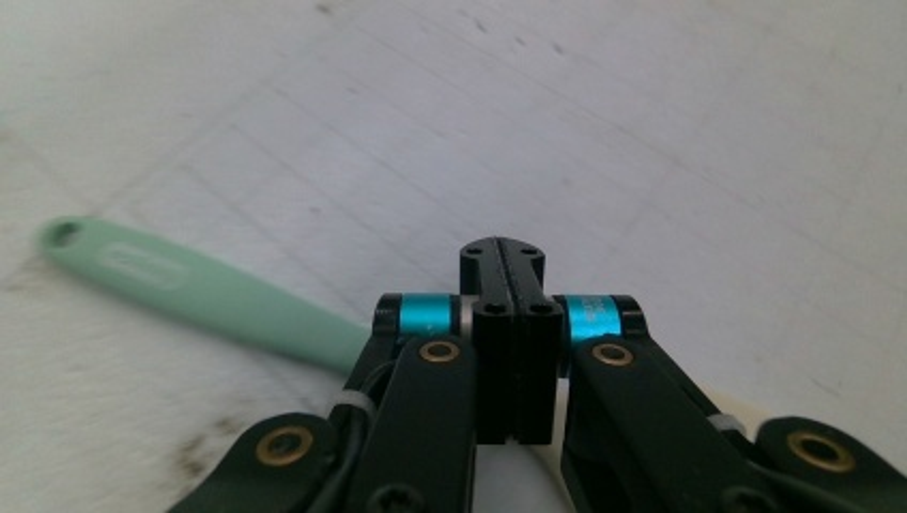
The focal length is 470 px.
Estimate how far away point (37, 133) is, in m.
0.147
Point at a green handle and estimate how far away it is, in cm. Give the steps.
Position in the image: (155, 272)
Edges: (190, 322), (213, 262)
Span in the image = sqrt((213 - 190)**2 + (322 - 262)**2) = 64 px
Physical span ~ 1.7 cm
Distance from the camera = focal length * physical span / span in the image = 470 * 1.7 / 64 = 12.5 cm
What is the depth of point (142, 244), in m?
0.131
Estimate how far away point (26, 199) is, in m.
0.137
